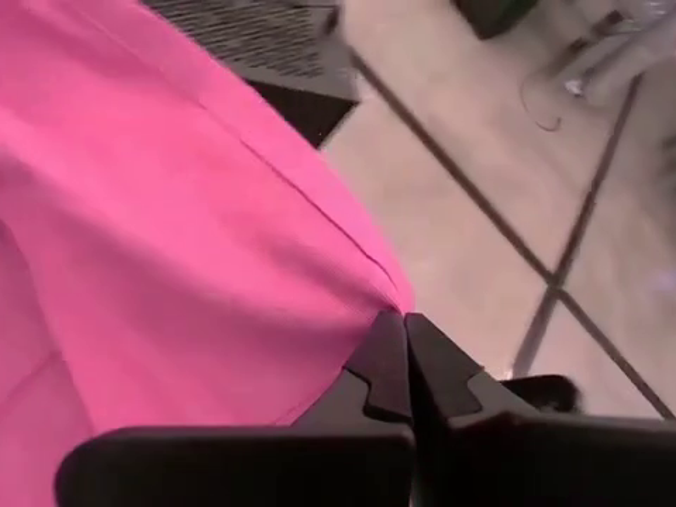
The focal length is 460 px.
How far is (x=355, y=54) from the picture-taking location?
163.0 centimetres

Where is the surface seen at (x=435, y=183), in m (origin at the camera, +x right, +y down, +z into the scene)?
(0.342, -0.242, 1.573)

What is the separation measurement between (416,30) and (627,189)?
1.384m

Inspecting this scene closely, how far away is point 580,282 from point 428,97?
0.950m

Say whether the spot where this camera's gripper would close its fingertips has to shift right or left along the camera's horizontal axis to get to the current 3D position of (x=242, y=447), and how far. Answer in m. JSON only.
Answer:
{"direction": "left", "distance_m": 0.021}

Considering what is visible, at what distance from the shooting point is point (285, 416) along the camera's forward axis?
0.162 m

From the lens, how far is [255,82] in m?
0.652

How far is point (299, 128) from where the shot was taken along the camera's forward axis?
30.21 inches

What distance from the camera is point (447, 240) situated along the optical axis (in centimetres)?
149.4

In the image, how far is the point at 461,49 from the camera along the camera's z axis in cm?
199.7

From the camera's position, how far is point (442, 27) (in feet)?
6.522

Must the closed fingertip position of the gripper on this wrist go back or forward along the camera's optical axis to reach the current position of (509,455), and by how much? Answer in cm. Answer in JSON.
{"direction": "back", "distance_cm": 6.5}

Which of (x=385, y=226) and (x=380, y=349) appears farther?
(x=385, y=226)

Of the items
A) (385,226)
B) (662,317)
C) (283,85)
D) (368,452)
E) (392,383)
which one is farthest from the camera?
(662,317)

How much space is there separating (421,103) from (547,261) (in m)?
0.772

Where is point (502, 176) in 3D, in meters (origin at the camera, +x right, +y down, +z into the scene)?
(0.654, -0.305, 1.788)

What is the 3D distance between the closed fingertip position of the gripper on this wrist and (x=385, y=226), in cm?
128.4

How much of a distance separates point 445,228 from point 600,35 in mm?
1598

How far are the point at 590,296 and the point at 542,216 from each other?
1.220 ft

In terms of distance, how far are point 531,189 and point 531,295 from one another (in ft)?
1.635

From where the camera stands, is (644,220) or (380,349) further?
(644,220)

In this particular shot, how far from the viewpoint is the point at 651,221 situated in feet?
7.587

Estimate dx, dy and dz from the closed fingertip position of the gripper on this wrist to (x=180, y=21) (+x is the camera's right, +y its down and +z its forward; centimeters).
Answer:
(-22.6, -33.3, 51.0)

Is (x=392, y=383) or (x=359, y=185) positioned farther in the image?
(x=359, y=185)

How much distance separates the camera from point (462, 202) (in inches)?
63.22

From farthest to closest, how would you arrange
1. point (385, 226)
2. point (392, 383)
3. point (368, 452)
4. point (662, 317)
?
point (662, 317) > point (385, 226) > point (392, 383) > point (368, 452)

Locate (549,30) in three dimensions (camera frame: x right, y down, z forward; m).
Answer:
(1.204, -1.267, 2.531)
